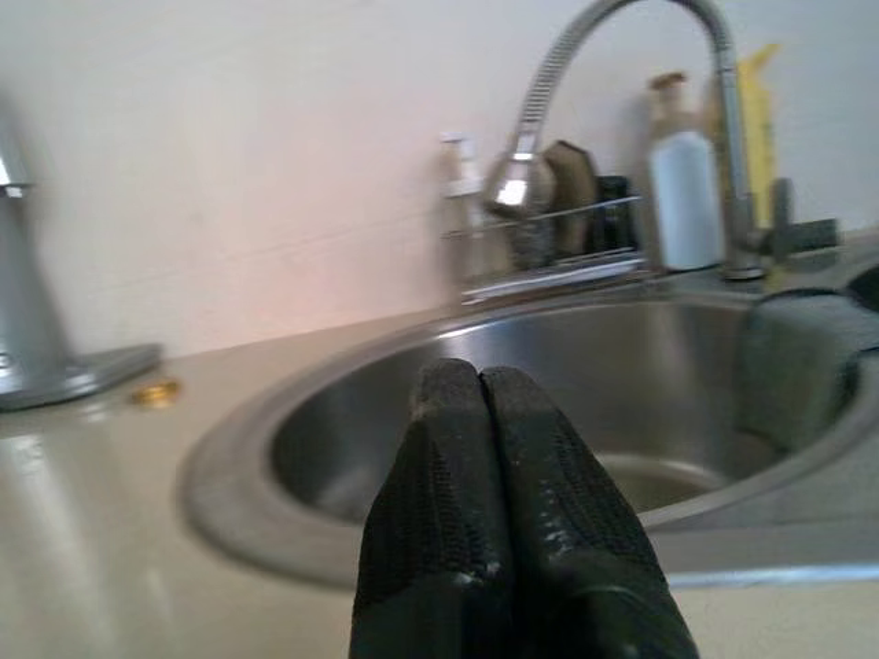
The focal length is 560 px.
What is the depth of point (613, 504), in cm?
6.4
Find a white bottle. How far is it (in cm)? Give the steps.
Location: (681, 154)
Opposite edges: (672, 74), (694, 268)
Apparent span = √((694 - 672)² + (268 - 74)²) = 195 px
Physical span ≈ 18.9 cm
Distance = focal length × physical span / apparent span = 560 × 18.9 / 195 = 54.3 cm
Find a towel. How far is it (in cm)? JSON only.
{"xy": [804, 339], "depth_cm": 35.1}
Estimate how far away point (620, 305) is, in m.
0.520
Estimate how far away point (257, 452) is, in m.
0.373
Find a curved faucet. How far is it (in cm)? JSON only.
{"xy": [514, 186], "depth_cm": 40.7}
